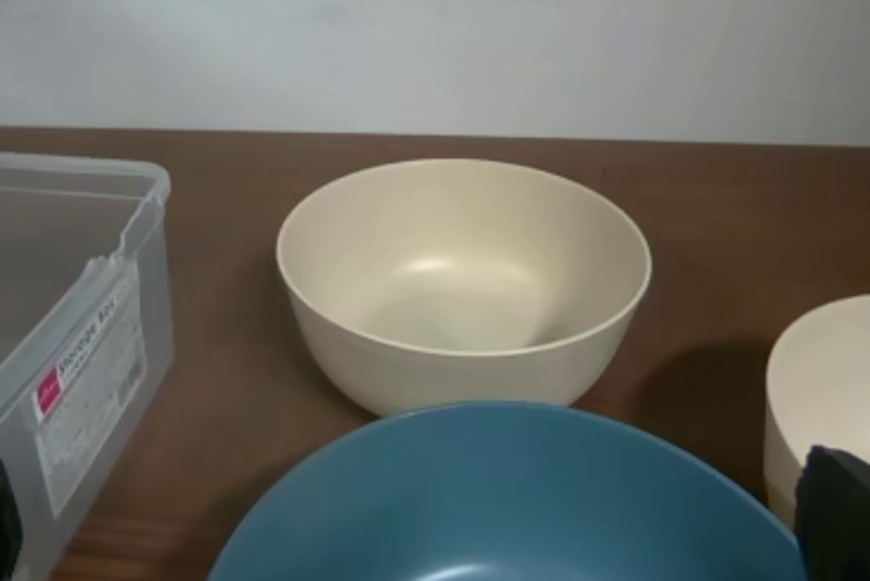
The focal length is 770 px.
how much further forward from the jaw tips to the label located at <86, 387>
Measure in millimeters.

roughly 155 mm

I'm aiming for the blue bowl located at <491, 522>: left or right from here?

right

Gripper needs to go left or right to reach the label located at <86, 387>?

left

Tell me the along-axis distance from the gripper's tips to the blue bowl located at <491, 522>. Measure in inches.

roughly 4.9 in

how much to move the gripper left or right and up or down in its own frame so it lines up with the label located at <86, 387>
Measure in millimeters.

110 mm to the left and 102 mm down

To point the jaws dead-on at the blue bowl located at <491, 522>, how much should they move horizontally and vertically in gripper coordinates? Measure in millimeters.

35 mm to the right and 134 mm down

